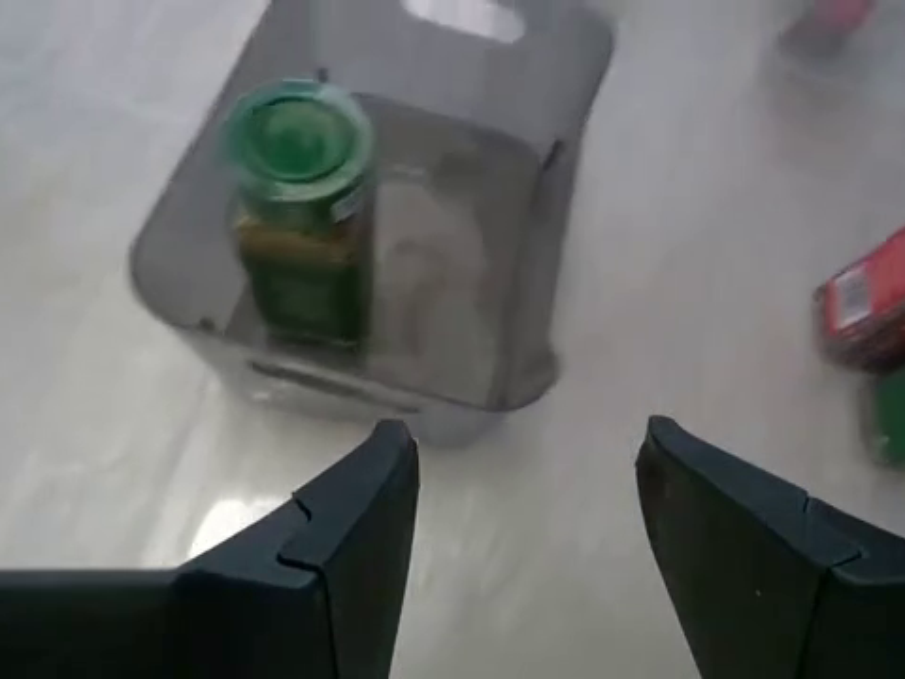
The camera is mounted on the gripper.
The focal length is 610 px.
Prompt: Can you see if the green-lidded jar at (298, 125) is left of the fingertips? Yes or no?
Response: yes

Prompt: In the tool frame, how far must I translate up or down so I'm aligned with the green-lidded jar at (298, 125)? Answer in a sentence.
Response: The gripper's vertical error to the green-lidded jar at (298, 125), expressed in its own frame, is 5.5 centimetres up.

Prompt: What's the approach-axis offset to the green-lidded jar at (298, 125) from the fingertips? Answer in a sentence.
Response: The gripper's remaining advance to be level with the green-lidded jar at (298, 125) is 9.1 centimetres.

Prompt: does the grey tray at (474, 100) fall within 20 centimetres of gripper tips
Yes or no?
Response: no

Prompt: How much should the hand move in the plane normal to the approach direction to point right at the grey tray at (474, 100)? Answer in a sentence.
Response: The sideways and vertical offset from the gripper's axis to the grey tray at (474, 100) is 0.8 centimetres left and 6.7 centimetres up.

